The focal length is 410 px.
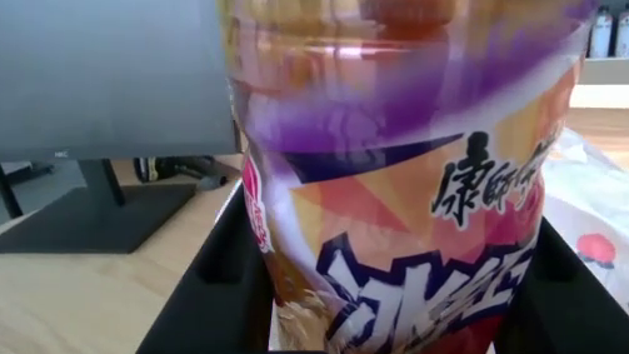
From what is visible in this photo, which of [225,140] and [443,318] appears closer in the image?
[443,318]

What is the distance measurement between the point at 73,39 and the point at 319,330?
2.035 feet

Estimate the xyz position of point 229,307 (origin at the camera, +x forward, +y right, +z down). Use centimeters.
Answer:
(7.6, -1.5, 2.4)

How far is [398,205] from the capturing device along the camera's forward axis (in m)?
0.064

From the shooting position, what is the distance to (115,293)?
459 mm

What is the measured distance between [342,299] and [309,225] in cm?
1.6

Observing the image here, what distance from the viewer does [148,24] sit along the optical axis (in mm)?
526

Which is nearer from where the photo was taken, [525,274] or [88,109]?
[525,274]

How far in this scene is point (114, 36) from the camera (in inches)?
21.45

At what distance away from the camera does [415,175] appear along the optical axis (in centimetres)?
6.2

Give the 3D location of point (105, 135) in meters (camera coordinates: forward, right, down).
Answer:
(0.574, -0.283, -0.056)

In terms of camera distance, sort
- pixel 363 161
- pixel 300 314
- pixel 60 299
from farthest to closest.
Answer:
pixel 60 299 → pixel 300 314 → pixel 363 161

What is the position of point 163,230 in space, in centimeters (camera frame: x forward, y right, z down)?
(57.5, -20.6, 7.4)

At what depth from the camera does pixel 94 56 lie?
22.05 inches

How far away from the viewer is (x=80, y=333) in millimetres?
407

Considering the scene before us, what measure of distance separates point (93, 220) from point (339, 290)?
637mm

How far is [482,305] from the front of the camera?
0.077m

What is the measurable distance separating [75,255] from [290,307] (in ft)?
1.839

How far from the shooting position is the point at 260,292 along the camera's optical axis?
0.086m

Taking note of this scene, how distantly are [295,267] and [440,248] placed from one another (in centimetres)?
2.7

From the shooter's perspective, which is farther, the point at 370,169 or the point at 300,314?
the point at 300,314

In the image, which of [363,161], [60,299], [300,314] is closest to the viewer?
[363,161]

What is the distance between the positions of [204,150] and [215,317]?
475 millimetres
